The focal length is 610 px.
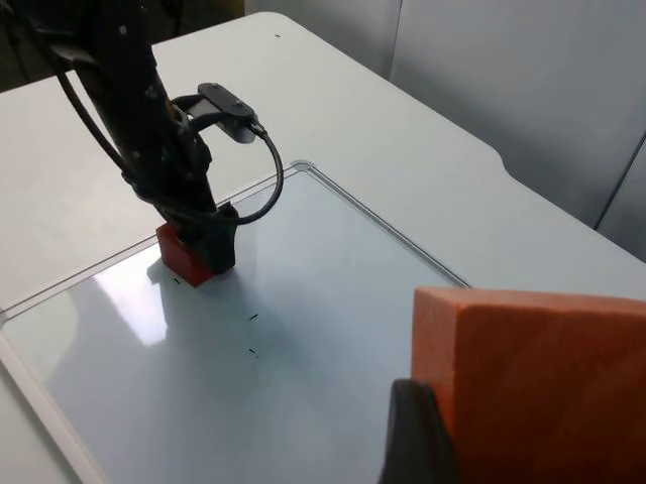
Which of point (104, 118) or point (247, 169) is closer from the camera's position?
point (104, 118)

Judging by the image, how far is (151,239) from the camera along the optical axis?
0.650 metres

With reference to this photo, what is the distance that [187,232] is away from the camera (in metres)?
0.562

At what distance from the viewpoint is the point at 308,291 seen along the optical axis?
2.020ft

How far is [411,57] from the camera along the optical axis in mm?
927

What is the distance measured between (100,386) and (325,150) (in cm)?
40.6

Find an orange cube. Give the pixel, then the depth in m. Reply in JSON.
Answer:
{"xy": [535, 383], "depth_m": 0.095}

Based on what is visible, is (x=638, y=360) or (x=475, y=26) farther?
(x=475, y=26)

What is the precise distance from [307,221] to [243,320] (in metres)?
0.154

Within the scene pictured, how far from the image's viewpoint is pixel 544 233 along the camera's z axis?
713mm

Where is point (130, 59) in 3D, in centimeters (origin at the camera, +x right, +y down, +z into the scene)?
(-12.7, -13.3, 41.2)

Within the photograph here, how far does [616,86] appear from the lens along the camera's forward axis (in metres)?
0.696

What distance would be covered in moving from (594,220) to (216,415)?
553 mm

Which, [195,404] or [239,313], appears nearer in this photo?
[195,404]

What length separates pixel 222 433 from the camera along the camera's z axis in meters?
0.506

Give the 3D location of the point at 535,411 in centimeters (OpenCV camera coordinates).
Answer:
(3.3, 2.3, 9.6)

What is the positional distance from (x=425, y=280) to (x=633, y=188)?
0.297 m

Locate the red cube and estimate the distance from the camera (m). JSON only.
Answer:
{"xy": [184, 257], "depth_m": 0.583}

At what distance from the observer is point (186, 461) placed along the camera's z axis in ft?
1.603
